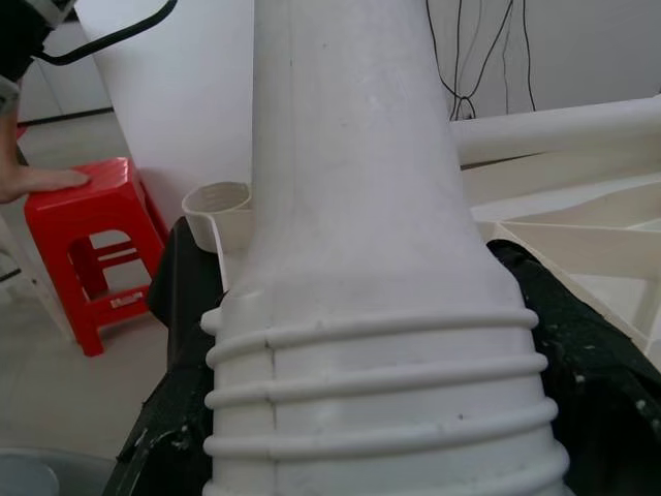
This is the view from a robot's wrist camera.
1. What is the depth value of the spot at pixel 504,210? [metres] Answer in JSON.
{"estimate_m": 0.303}
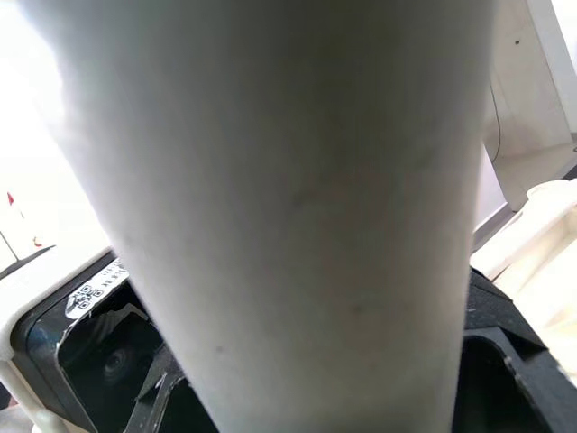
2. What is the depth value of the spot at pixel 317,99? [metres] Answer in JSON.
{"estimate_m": 0.043}
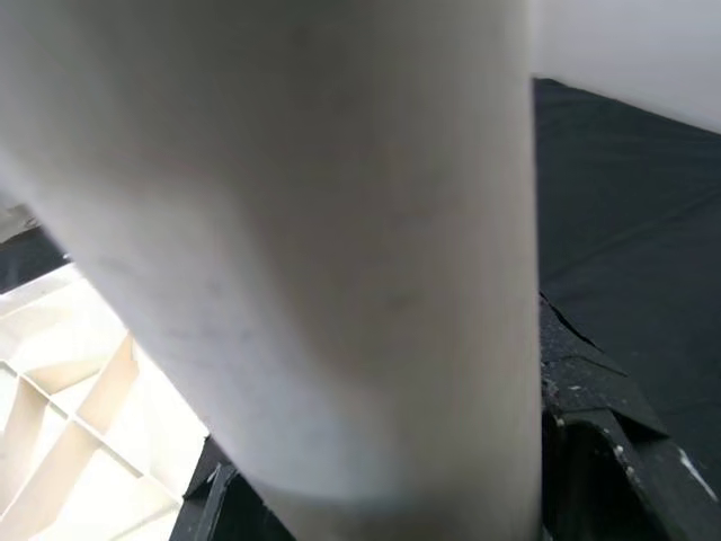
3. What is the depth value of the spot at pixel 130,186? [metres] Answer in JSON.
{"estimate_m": 0.046}
